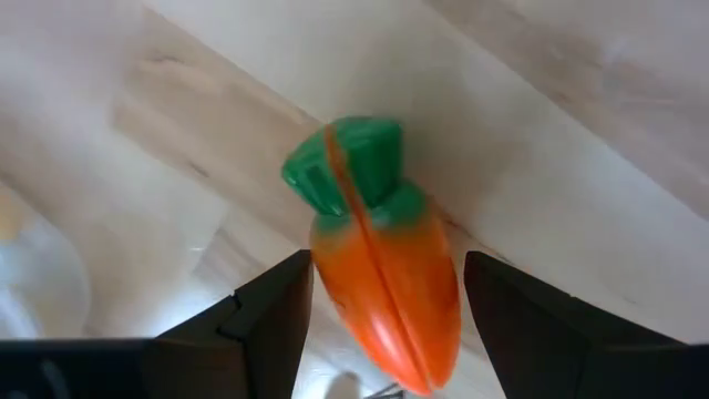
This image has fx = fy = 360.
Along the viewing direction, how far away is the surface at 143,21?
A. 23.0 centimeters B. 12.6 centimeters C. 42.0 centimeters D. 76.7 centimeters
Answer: B
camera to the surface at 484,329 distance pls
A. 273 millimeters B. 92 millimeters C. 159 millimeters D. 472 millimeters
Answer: B
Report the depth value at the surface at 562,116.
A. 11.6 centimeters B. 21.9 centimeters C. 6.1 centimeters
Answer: A
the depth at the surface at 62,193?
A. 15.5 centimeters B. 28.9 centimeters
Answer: A
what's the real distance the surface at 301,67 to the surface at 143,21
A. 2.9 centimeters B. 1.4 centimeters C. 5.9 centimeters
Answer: C
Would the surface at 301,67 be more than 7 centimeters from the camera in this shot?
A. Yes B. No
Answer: A
